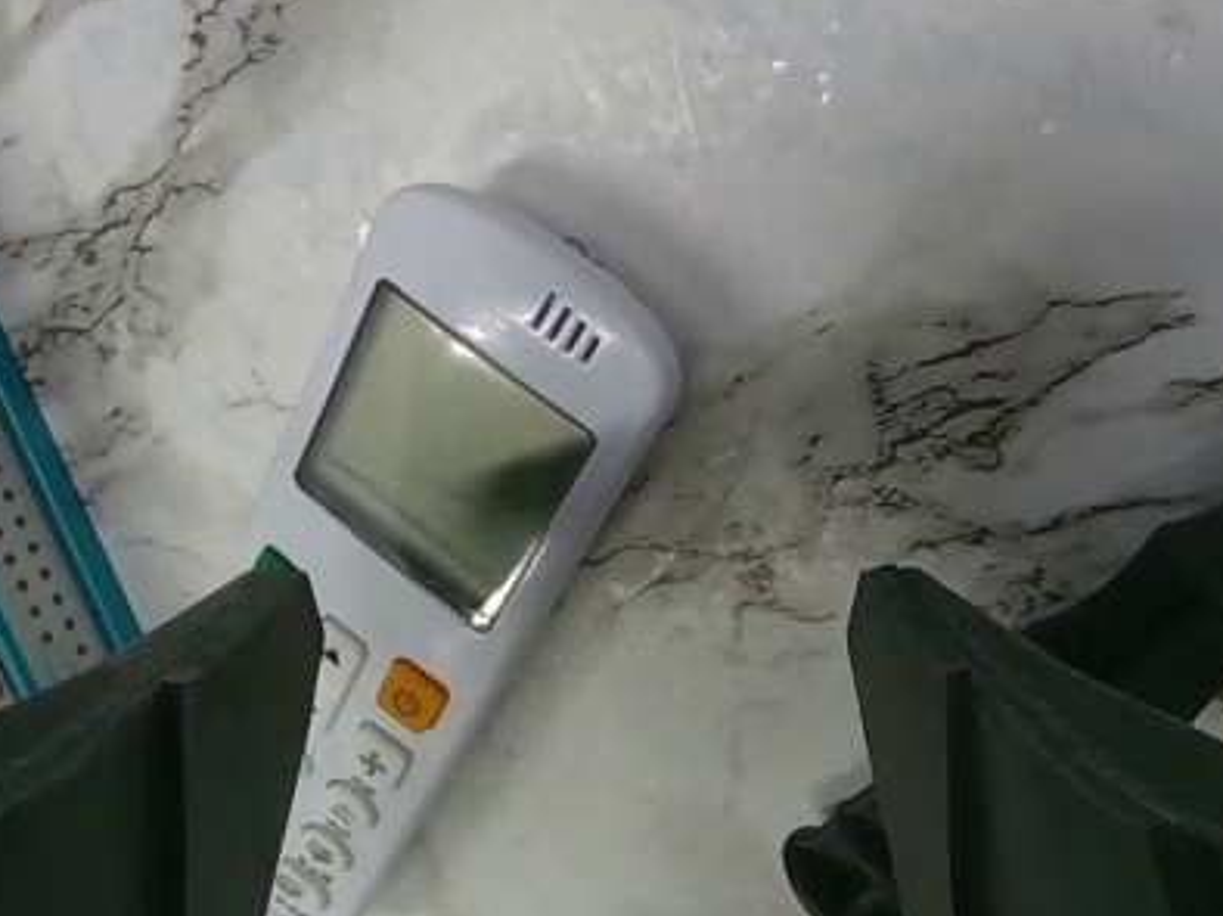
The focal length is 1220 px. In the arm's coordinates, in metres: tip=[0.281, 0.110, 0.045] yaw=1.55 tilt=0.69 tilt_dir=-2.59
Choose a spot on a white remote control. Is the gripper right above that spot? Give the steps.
White remote control: at (488, 399)
Spot straight below the gripper: (677, 514)
Error right in the picture ≈ -0.017 m
Error up in the picture ≈ 0.021 m
Picture right, in the arm's axes = (cos(yaw), sin(yaw)) = (cos(1.55), sin(1.55)) = (0.021, 1.000)
Picture up, in the arm's axes = (-sin(yaw), cos(yaw)) = (-1.000, 0.021)
Move = error right · picture right + error up · picture up = -0.017 · (0.021, 1.000) + 0.021 · (-1.000, 0.021) = (-0.021, -0.017) m
Target = tip + move = (0.281, 0.110) + (-0.021, -0.017) = (0.260, 0.093) m
Distance to move = √((-0.021)² + (-0.017)²) = 0.027 m
Lined up (within 0.02 m)? 0.027 ≥ 0.02, so no
